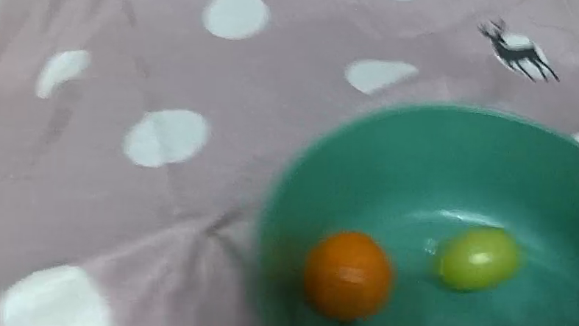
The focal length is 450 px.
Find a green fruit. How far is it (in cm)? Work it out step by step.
Pixel: (480, 257)
Opposite edges: (440, 278), (514, 241)
Apparent span = √((514 - 440)² + (278 - 241)²) = 83 px
True span ≈ 4.5 cm
Depth = focal length × true span / apparent span = 450 × 4.5 / 83 = 24.4 cm
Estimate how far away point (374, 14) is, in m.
0.488
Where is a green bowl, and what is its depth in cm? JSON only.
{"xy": [410, 177], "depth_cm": 26.8}
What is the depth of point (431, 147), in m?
0.262
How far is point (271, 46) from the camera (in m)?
0.434
